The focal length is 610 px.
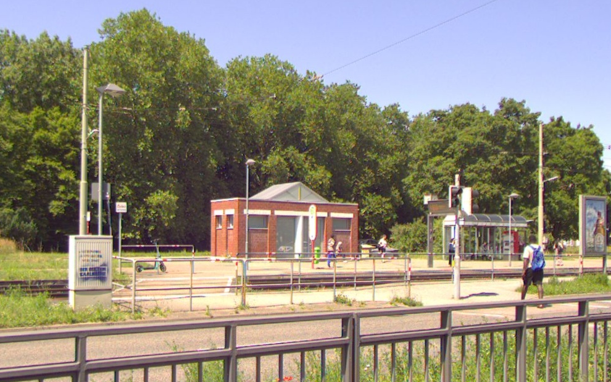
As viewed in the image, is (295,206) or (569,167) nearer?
(295,206)

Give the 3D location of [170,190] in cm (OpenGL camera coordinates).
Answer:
(-1187, 10, -5244)

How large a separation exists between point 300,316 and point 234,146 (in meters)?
55.2

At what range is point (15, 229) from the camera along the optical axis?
45358mm

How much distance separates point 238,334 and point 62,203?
45345 mm

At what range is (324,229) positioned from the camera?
35987 mm

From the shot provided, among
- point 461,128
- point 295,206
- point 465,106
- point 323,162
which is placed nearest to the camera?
point 295,206

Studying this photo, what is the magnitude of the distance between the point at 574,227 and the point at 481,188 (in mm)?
43727

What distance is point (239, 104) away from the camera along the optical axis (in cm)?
6677

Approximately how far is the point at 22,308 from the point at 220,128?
59.1m

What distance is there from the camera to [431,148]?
2762 inches

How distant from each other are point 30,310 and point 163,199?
138ft

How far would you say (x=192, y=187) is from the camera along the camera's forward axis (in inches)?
2362

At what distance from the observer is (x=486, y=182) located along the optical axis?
62.1m

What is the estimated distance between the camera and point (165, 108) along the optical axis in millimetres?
55493

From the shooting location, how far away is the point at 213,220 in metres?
34.3

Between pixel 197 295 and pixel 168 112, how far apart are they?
1755 inches

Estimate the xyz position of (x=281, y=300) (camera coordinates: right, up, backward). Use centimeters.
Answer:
(-56, -233, -1336)

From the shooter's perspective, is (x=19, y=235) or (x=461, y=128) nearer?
(x=19, y=235)

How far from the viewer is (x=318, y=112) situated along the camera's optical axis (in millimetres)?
70928

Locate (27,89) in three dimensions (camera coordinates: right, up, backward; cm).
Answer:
(-2617, 922, -5503)

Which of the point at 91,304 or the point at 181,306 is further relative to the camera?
the point at 181,306

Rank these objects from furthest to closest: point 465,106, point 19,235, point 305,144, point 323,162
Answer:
point 305,144 → point 323,162 → point 465,106 → point 19,235
